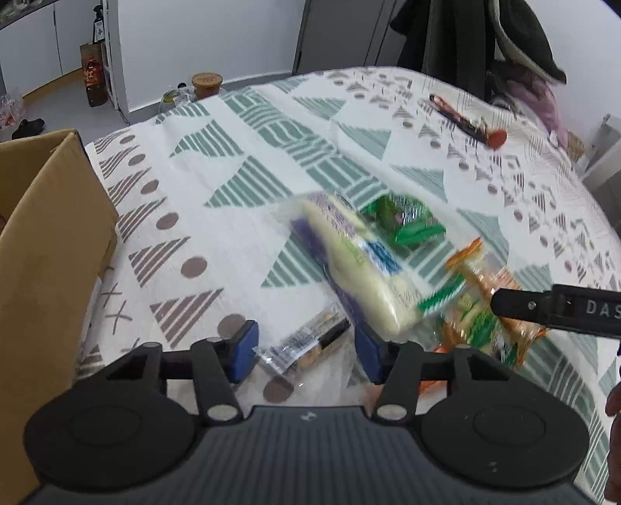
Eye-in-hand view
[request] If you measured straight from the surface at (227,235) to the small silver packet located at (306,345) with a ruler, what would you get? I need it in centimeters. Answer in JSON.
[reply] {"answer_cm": 10.2}
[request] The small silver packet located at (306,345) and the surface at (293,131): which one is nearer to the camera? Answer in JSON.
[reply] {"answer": "small silver packet located at (306,345)"}
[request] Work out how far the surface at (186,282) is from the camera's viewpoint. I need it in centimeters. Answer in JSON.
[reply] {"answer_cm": 17.3}
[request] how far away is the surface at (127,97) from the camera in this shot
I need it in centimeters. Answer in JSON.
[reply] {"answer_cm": 90.5}
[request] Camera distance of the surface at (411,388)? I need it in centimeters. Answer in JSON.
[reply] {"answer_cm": 6.9}
